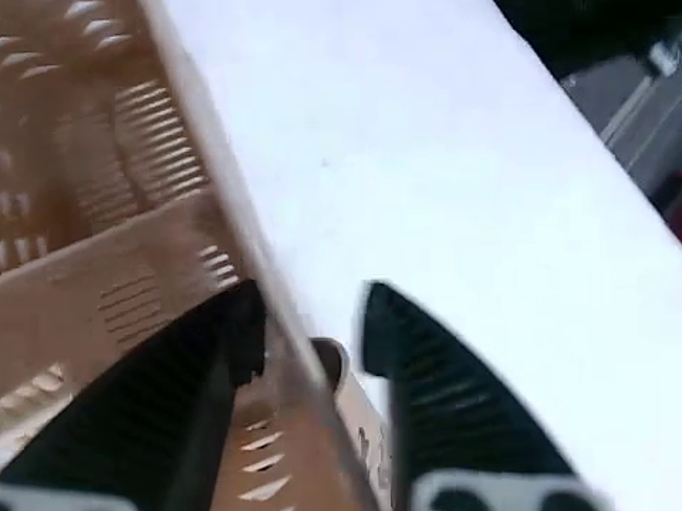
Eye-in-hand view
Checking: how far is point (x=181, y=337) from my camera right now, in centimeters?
11.6cm.
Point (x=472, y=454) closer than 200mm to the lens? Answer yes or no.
Yes.
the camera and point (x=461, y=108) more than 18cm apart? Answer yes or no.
Yes.
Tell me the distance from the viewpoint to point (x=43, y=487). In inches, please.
3.1in.
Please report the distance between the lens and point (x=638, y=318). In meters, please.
0.371m.
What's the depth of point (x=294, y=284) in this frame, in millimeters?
281mm.
